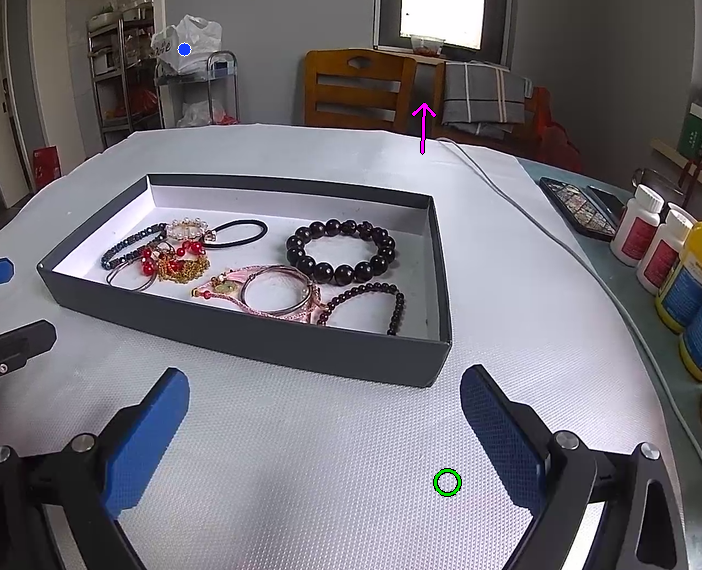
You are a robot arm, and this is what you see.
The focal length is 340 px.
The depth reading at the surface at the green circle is 14 centimetres.
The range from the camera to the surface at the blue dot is 87 centimetres.
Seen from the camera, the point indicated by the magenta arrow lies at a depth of 108 centimetres.
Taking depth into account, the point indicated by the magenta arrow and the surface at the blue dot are 88 centimetres apart.
